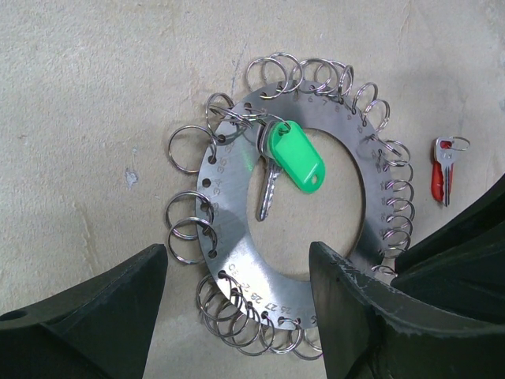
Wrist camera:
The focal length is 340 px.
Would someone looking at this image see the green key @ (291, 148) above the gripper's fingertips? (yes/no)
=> Yes.
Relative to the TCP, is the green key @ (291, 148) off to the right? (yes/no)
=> Yes.
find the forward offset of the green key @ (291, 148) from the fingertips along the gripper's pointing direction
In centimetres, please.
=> 5.9
